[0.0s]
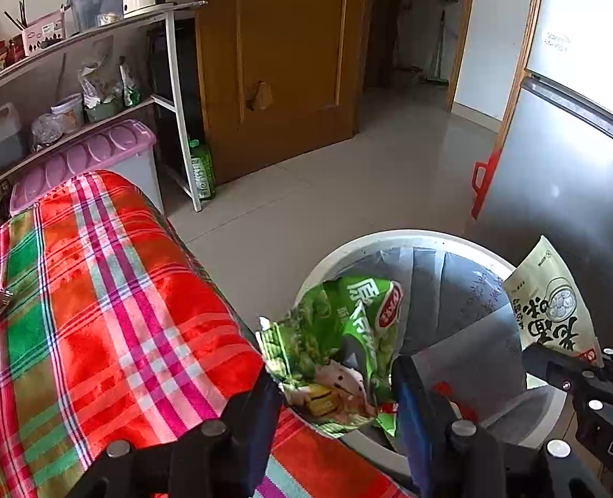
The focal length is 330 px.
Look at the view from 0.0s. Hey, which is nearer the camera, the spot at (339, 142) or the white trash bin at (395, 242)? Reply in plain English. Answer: That's the white trash bin at (395, 242).
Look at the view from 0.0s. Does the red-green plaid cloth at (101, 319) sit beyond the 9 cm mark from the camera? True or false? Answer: true
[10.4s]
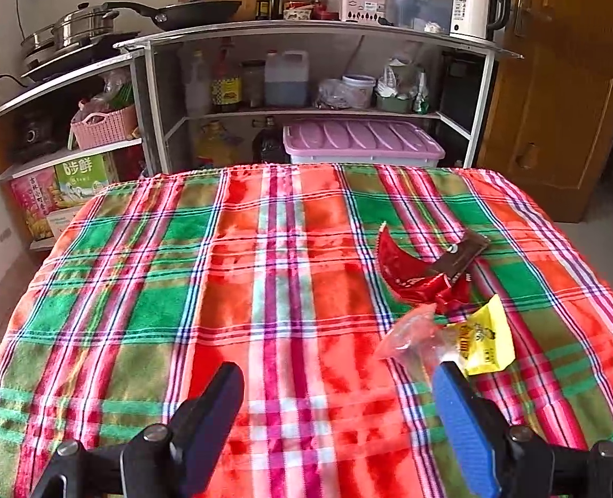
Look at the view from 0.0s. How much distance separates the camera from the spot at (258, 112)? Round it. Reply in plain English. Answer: Around 119 cm.
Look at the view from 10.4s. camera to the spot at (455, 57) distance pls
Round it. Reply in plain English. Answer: Maybe 109 cm.
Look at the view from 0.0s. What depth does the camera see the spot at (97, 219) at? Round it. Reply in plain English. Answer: 27 cm.
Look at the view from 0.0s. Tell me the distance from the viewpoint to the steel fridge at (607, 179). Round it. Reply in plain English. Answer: I'd estimate 38 cm.
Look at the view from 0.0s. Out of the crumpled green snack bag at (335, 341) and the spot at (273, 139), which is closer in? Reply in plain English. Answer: It's the crumpled green snack bag at (335, 341).
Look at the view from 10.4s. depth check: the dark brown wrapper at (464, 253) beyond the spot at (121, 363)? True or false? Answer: true
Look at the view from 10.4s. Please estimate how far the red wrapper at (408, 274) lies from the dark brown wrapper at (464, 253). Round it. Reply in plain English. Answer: Estimated: 6 cm.
